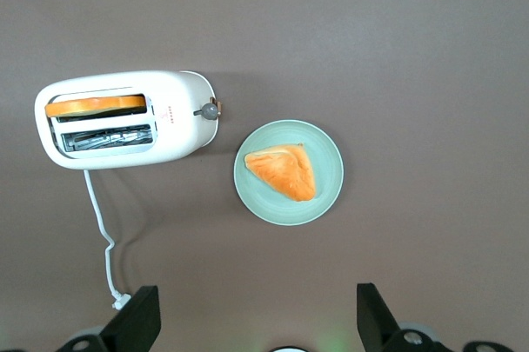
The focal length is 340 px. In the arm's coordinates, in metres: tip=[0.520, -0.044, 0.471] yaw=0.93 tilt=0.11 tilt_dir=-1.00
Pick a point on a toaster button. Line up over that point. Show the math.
Toaster button: at (210, 109)
Spot straight below the gripper: (287, 137)
Gap right in the picture ≈ -0.108 m
Gap up in the picture ≈ 0.059 m
Picture right, in the arm's axes = (cos(yaw), sin(yaw)) = (cos(0.93), sin(0.93)) = (0.598, 0.802)
Picture up, in the arm's axes = (-sin(yaw), cos(yaw)) = (-0.802, 0.598)
Move = gap right * picture right + gap up * picture up = -0.108 * (0.598, 0.802) + 0.059 * (-0.802, 0.598) = (-0.112, -0.051) m
New position = tip + move = (0.520, -0.044) + (-0.112, -0.051) = (0.408, -0.095) m
Distance to move = sqrt((-0.112)^2 + (-0.051)^2) = 0.123 m
Lined up before the move (within 0.02 m)? 0.123 >= 0.02, so no
